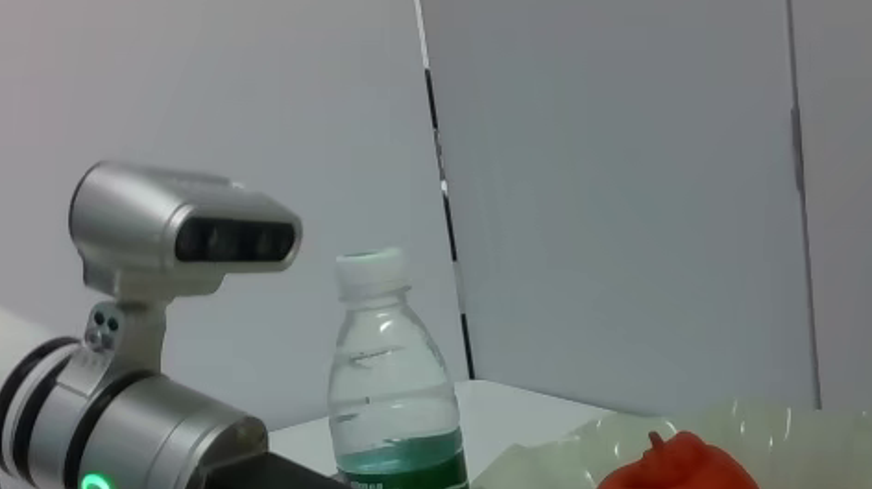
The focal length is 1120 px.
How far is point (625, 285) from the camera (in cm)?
80.6
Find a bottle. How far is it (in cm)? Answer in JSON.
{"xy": [392, 403], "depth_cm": 49.4}
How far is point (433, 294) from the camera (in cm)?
99.7
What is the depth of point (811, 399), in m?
0.68
